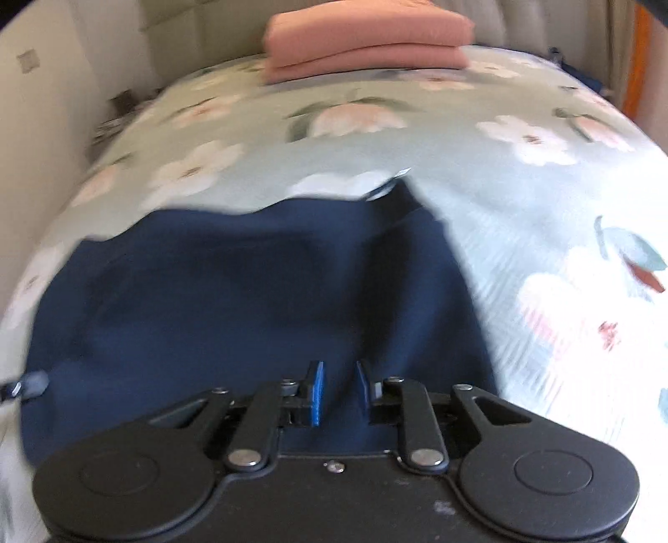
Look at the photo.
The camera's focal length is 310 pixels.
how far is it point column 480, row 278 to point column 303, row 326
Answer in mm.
175 mm
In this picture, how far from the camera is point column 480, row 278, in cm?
28.1 cm
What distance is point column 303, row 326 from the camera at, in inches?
9.5 in
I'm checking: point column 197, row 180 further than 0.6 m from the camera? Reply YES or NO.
NO
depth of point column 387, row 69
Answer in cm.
70.3 cm
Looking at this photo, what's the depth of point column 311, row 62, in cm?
68.3 cm
